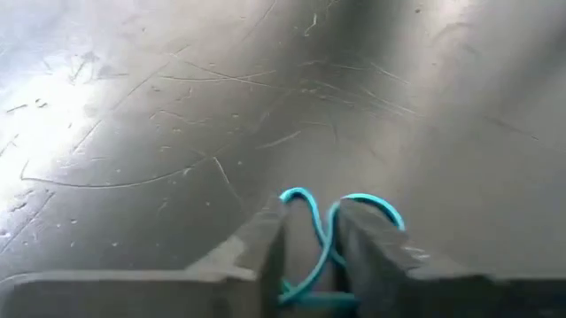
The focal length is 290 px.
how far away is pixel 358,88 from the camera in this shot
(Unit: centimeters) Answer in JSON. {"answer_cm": 10.6}
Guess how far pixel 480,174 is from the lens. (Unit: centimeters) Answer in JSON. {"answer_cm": 8.8}
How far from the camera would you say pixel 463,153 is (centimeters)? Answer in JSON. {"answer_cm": 9.4}
